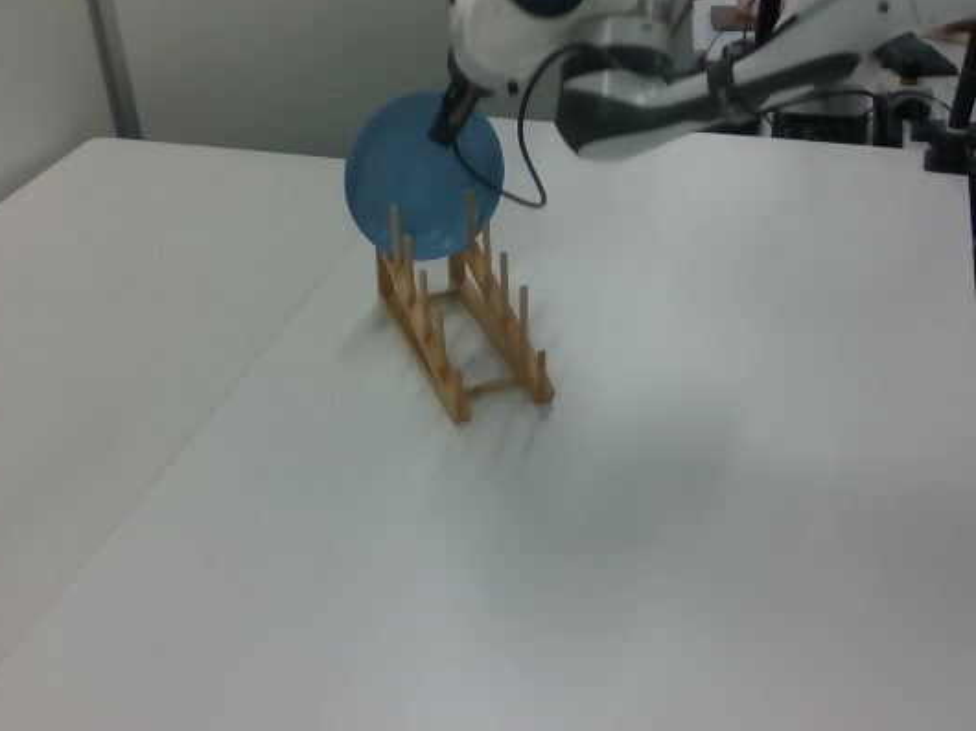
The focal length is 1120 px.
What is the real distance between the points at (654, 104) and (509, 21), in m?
0.145
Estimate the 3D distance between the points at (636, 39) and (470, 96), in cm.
22.2
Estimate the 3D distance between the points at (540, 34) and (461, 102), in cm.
23.3
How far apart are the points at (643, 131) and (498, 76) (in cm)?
16.1
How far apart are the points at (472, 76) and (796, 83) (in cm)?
31.4
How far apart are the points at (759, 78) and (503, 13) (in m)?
0.219
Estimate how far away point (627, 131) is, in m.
0.986
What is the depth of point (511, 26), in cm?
95.8
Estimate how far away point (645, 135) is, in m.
0.987
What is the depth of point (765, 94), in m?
0.925
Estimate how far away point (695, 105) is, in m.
0.952
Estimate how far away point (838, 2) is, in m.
0.866
